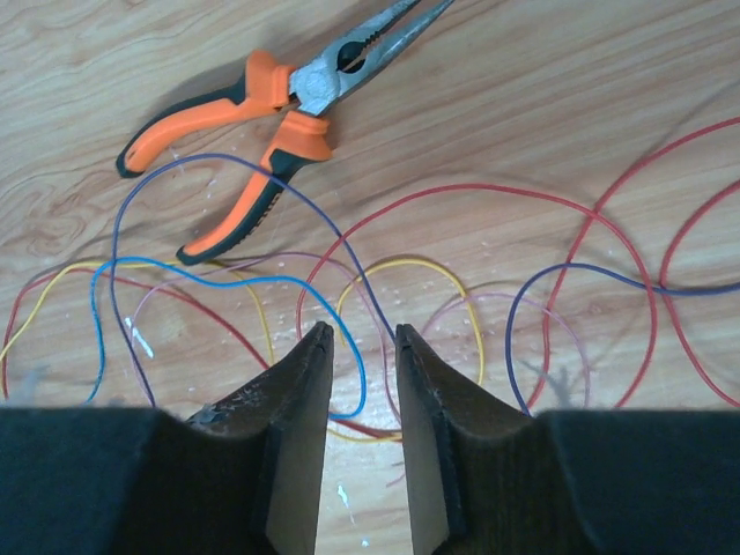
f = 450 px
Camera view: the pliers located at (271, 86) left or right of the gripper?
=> left
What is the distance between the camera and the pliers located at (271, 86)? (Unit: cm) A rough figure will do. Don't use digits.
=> seventeen centimetres
